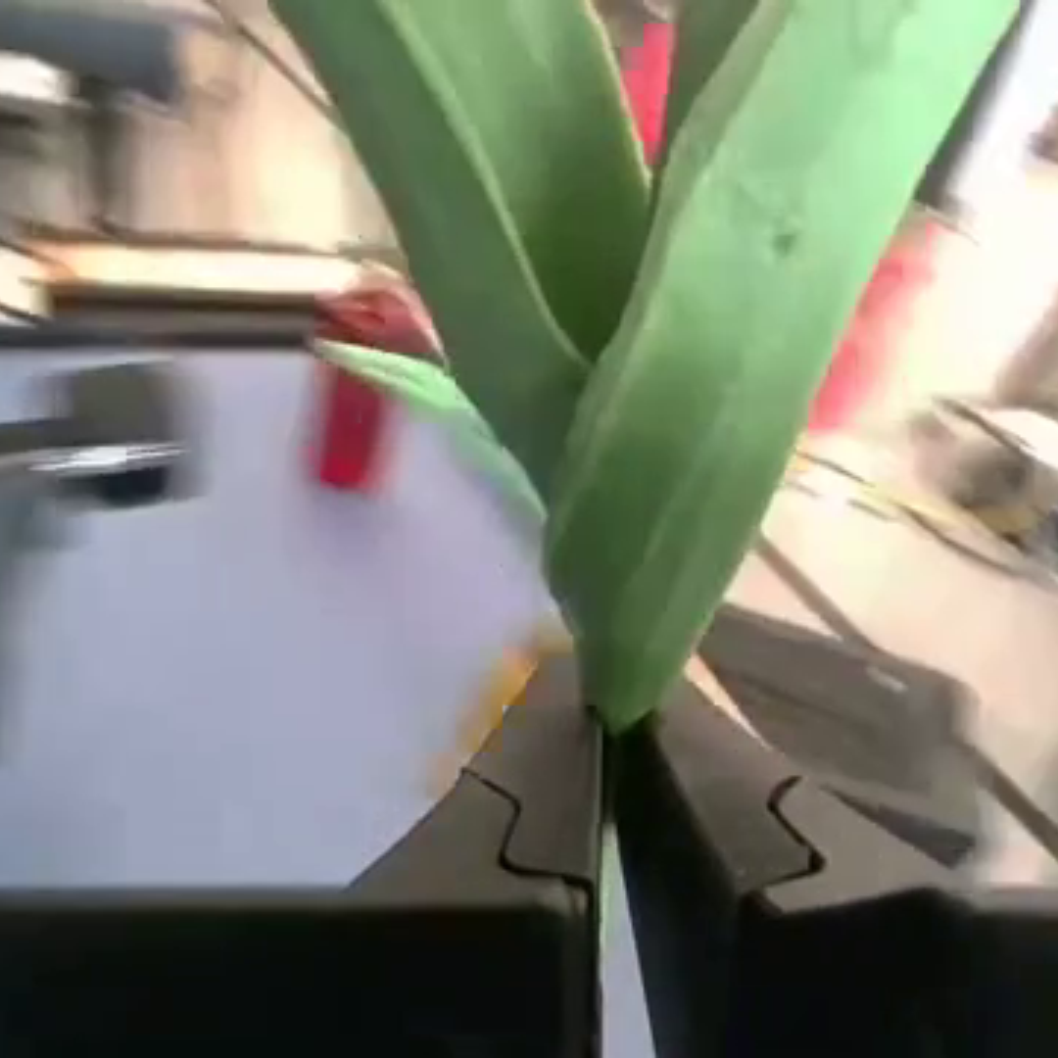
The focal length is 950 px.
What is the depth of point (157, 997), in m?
0.036
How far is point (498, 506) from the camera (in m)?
0.644
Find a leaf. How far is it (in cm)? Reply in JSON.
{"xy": [827, 107], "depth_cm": 7.8}
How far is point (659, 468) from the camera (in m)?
0.087
